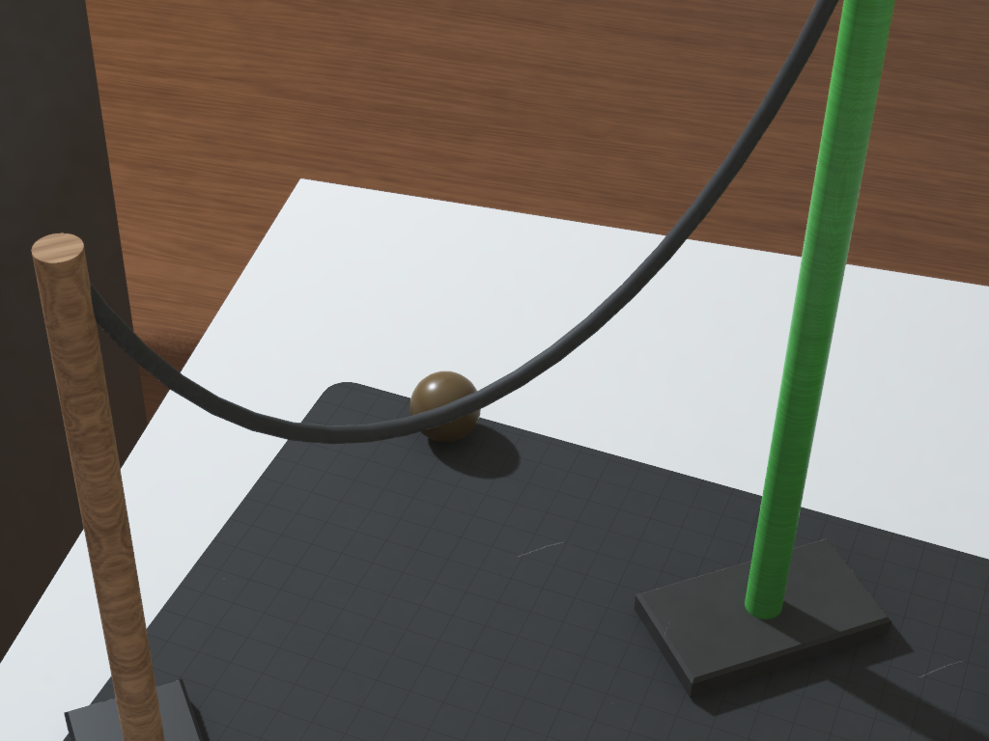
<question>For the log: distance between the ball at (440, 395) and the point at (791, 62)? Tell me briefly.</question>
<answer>My estimate is 37.7 cm.</answer>
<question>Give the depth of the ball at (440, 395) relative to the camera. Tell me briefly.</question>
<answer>I'd say 100.5 cm.</answer>
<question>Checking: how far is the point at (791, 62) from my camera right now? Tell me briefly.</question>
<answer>It's about 68.9 cm away.</answer>
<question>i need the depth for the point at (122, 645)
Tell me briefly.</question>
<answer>That's 73.4 cm.</answer>
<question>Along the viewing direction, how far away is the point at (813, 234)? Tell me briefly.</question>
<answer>Estimated at 75.3 cm.</answer>
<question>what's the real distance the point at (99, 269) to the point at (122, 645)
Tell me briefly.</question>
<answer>Somewhere around 63.7 cm.</answer>
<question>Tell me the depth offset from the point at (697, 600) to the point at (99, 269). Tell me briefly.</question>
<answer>The point at (99, 269) is farther by 40.6 cm.</answer>
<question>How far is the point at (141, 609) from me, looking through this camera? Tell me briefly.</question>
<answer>Looks like 73.1 cm.</answer>
